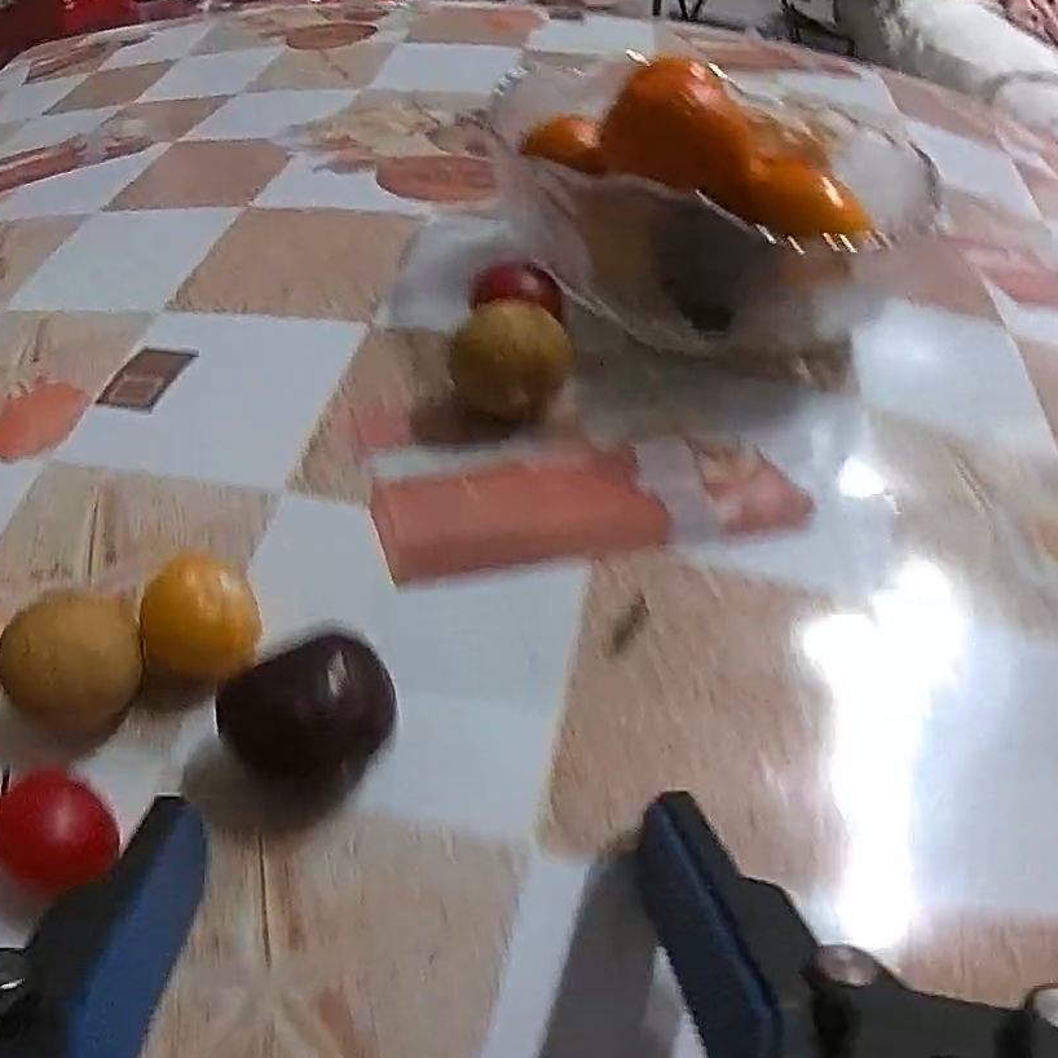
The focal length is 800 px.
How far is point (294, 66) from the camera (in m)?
0.336
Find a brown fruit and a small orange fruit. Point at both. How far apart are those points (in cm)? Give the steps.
Brown fruit: pixel (514, 358), depth: about 16.2 cm
Small orange fruit: pixel (197, 616), depth: about 13.2 cm
Offset across the image: about 7.9 cm
Depth offset = 16.2 - 13.2 = 3.0 cm
Distance = sqrt(offset across the image^2 + depth offset^2) = sqrt(7.9^2 + 3.0^2) = 8.5 cm
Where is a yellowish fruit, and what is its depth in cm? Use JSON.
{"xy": [67, 656], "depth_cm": 12.3}
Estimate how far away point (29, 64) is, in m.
0.421
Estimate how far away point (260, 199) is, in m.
0.249
